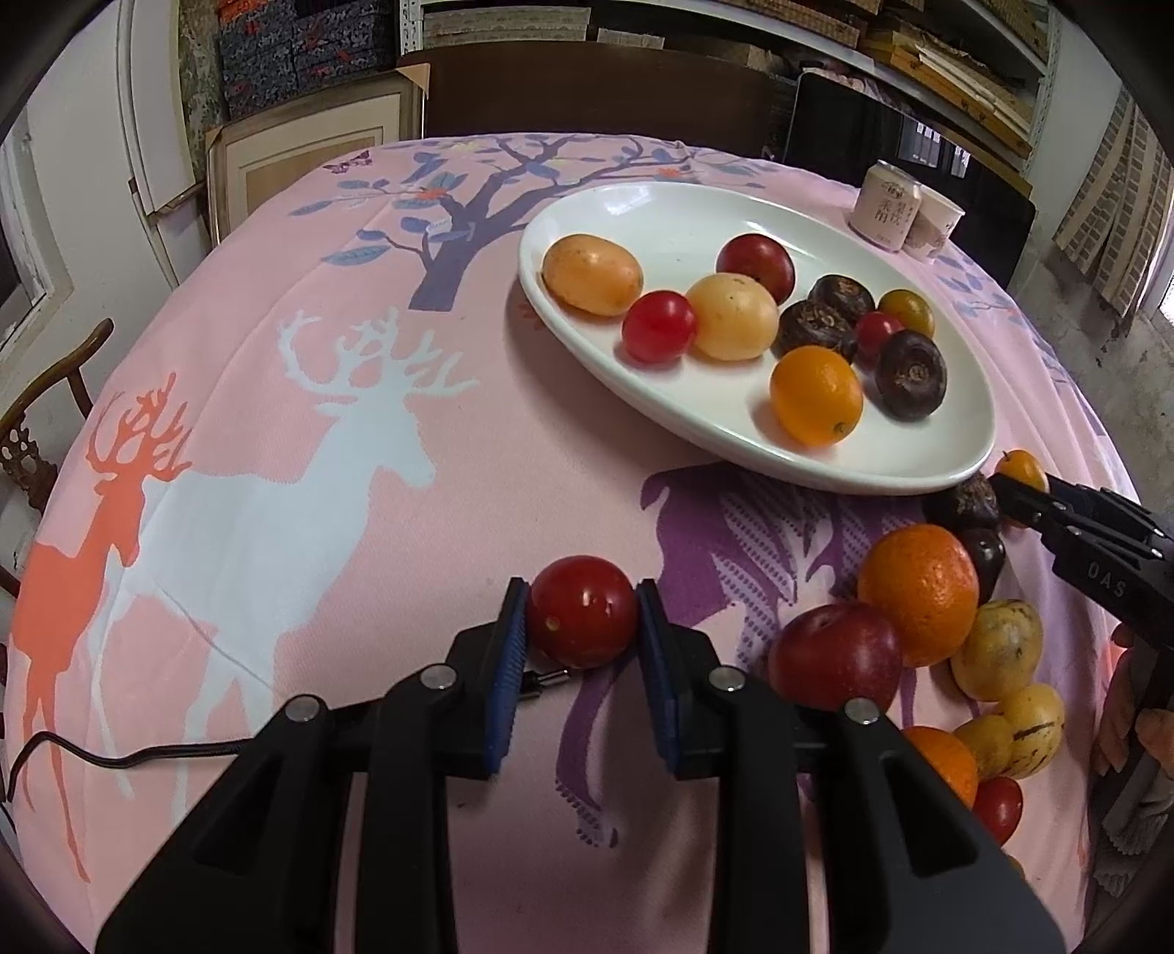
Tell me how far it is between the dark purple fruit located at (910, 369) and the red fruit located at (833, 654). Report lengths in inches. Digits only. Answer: 5.7
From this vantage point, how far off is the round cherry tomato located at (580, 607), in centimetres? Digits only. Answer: 10.4
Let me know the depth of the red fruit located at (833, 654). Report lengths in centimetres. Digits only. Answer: 9.2
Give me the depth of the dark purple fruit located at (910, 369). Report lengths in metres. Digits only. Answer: 0.160
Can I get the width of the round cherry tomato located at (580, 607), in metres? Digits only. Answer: 0.027
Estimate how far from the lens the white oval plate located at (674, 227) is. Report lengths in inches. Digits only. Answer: 9.9
